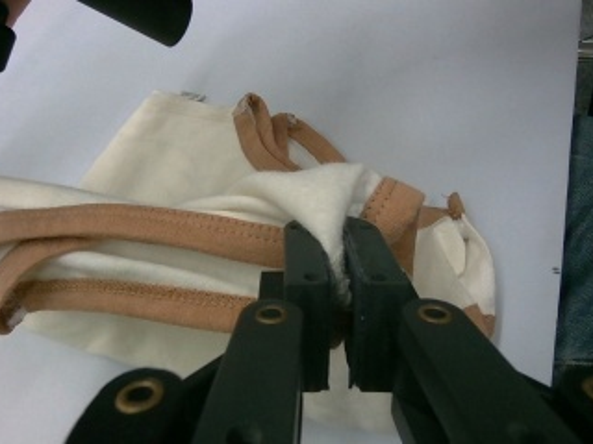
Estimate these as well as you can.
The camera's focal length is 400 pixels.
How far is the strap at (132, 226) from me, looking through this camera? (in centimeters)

roughly 12.3 centimeters

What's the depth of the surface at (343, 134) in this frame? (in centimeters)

roughly 22.7 centimeters

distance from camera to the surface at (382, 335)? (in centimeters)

roughly 7.8 centimeters

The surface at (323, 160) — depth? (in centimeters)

roughly 21.6 centimeters

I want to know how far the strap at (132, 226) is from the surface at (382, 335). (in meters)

roughly 0.084 meters

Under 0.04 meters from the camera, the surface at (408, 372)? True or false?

false

